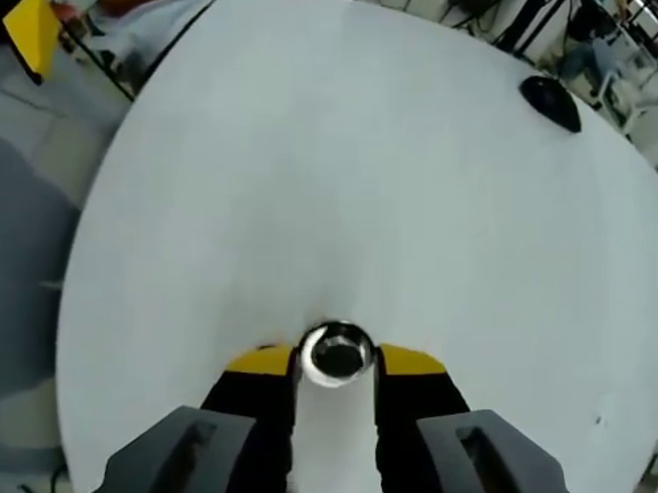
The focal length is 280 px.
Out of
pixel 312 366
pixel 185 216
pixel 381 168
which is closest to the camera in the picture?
pixel 312 366

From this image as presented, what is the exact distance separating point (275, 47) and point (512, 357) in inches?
13.97

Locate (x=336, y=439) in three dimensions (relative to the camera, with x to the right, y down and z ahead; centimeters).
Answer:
(0.5, 13.1, 15.8)

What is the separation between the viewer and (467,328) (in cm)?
18.2

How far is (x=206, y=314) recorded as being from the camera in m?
0.168

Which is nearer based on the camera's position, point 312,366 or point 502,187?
point 312,366

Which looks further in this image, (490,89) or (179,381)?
(490,89)

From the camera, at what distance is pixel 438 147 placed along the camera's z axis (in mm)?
212

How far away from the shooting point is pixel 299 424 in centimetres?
15.8

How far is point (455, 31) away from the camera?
26.2 centimetres

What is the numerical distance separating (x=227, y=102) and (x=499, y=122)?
0.263 meters

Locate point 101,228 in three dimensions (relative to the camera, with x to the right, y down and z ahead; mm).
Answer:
(-183, -10, 172)

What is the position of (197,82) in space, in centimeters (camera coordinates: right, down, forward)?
(-12.3, -14.9, 20.7)

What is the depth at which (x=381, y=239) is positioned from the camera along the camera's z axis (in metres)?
0.190

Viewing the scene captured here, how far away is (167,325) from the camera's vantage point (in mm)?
164

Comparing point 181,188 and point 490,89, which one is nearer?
point 181,188

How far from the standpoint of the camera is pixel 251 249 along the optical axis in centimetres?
18.0

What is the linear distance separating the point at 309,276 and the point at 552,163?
0.284 meters

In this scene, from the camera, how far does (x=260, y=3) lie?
0.243 metres

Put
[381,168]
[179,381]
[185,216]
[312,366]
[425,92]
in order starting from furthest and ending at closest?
[425,92] → [381,168] → [185,216] → [179,381] → [312,366]

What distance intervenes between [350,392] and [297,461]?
0.066 m

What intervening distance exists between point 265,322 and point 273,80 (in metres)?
0.199

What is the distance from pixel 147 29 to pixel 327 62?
544 mm
